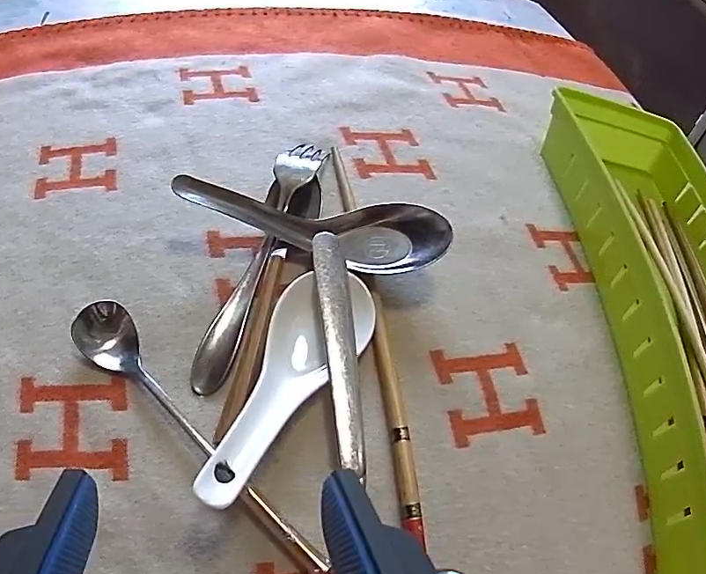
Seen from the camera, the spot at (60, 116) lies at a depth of 11.2 in.
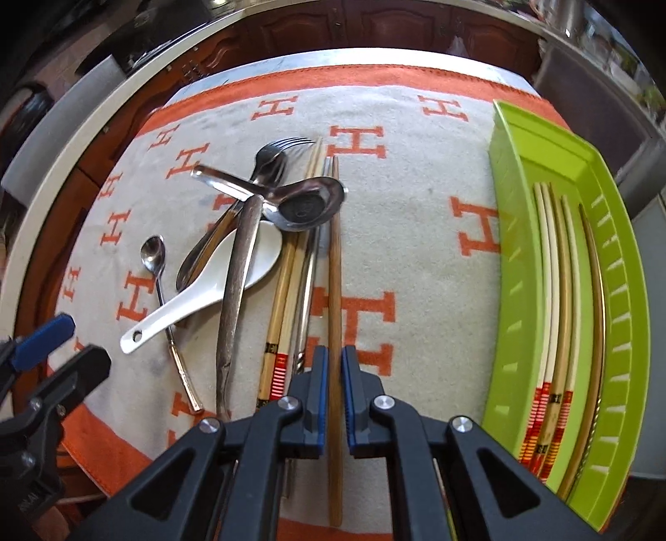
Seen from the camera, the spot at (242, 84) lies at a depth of 10.4 in.
